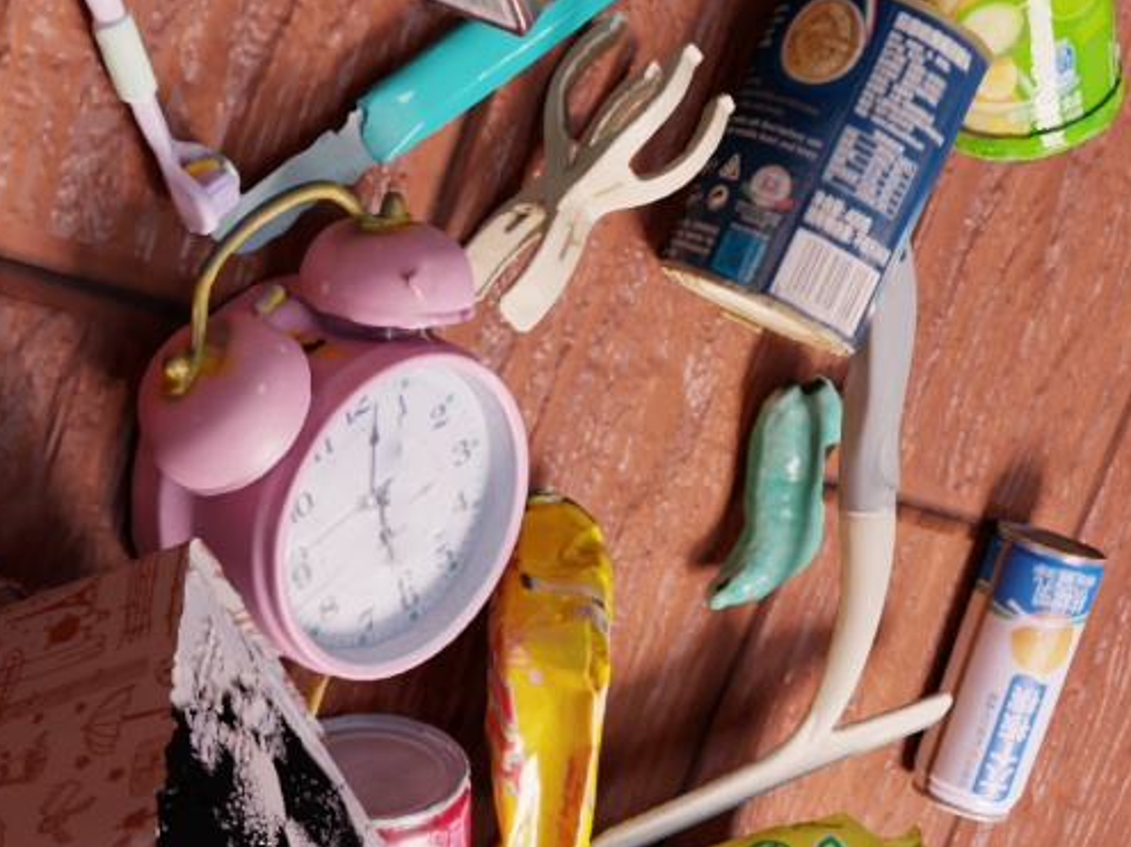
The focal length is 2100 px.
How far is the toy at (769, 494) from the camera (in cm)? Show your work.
Opposite edges: (815, 378), (757, 601)
Physical size ≈ 9.0 cm
Size in the image = √((815 − 757)² + (601 − 378)²) = 230 px
Depth = focal length × physical size / size in the image = 2100 × 9.0 / 230 = 82.2 cm
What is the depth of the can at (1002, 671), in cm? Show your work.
Opposite edges: (1055, 533), (962, 815)
Physical size ≈ 14.0 cm
Size in the image = √((1055 − 962)² + (815 − 533)²) = 297 px
Depth = focal length × physical size / size in the image = 2100 × 14.0 / 297 = 99.0 cm
